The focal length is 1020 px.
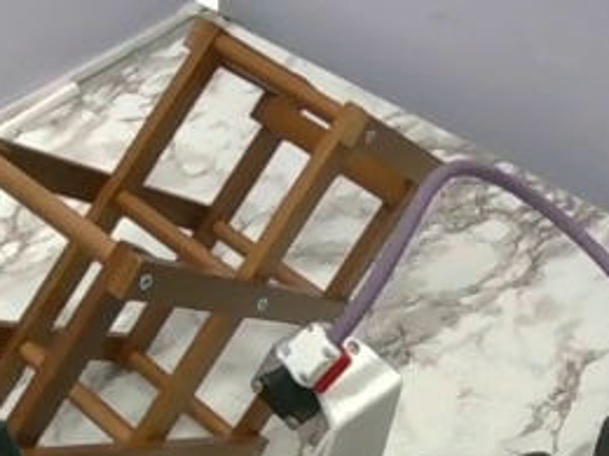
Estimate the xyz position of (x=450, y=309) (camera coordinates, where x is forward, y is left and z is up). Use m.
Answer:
(0.759, -0.111, -0.062)

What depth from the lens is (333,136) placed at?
0.54 metres

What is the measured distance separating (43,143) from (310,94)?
384 mm

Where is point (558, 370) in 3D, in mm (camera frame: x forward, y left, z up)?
(720, -184, -104)

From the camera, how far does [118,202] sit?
0.58 m

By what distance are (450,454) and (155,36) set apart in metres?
0.54

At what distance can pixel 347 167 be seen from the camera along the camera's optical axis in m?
0.62

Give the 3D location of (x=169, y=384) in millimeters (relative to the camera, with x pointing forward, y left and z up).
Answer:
(543, 71, -85)

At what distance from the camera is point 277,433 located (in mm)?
662

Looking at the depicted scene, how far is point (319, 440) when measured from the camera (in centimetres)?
38.1

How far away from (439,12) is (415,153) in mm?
366

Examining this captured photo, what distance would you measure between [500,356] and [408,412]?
0.291ft

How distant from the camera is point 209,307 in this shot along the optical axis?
0.50 metres

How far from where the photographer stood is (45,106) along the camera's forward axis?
91.1 centimetres

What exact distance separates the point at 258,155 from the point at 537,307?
0.25 metres

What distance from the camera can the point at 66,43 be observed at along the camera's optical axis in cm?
93.9

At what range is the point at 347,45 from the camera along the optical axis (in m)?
1.01
